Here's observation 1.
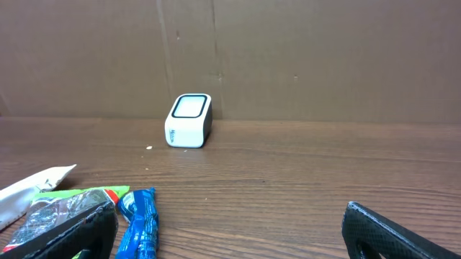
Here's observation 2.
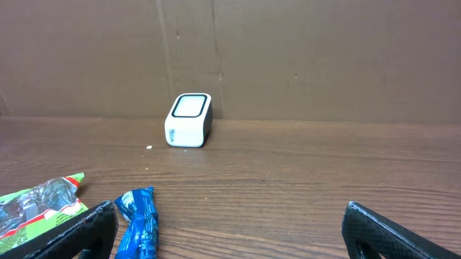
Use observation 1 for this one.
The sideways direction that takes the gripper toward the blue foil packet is left.
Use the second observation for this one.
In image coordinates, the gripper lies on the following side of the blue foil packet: right.
